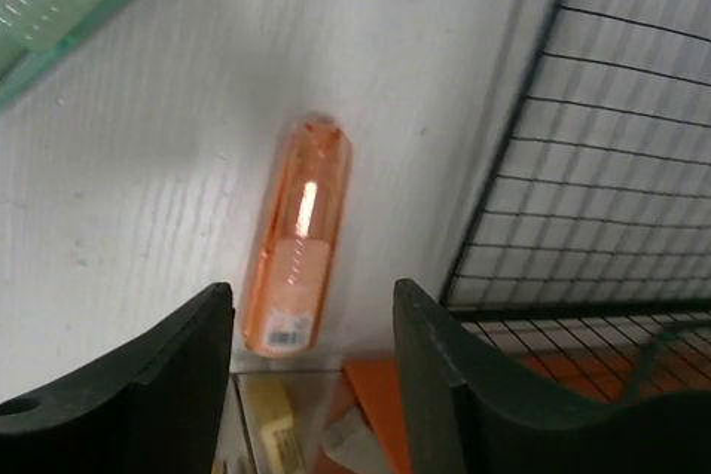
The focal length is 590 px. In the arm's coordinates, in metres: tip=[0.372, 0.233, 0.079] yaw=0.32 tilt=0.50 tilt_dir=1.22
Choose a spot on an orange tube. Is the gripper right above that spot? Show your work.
Orange tube: at (296, 237)
Going straight down, the gripper lands at: (271, 215)
Error right in the picture ≈ 0.006 m
Error up in the picture ≈ -0.006 m
Picture right, in the arm's axes = (cos(yaw), sin(yaw)) = (cos(0.32), sin(0.32)) = (0.949, 0.315)
Picture up, in the arm's axes = (-sin(yaw), cos(yaw)) = (-0.315, 0.949)
Move = error right · picture right + error up · picture up = 0.006 · (0.949, 0.315) + (-0.006) · (-0.315, 0.949) = (0.008, -0.004) m
New position = tip + move = (0.372, 0.233) + (0.008, -0.004) = (0.380, 0.229) m
Distance to move = √(0.008² + (-0.004)²) = 0.009 m
Lined up (within 0.02 m)? 0.009 < 0.02, so yes
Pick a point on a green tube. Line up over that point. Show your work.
Green tube: at (30, 2)
Going straight down, the gripper lands at: (271, 215)
Error right in the picture ≈ -0.054 m
Error up in the picture ≈ 0.069 m
Picture right, in the arm's axes = (cos(yaw), sin(yaw)) = (cos(0.32), sin(0.32)) = (0.949, 0.315)
Picture up, in the arm's axes = (-sin(yaw), cos(yaw)) = (-0.315, 0.949)
Move = error right · picture right + error up · picture up = -0.054 · (0.949, 0.315) + 0.069 · (-0.315, 0.949) = (-0.073, 0.048) m
New position = tip + move = (0.372, 0.233) + (-0.073, 0.048) = (0.299, 0.281) m
Distance to move = √((-0.073)² + 0.048²) = 0.087 m
Already lined up (within 0.02 m)? 0.087 ≥ 0.02, so no
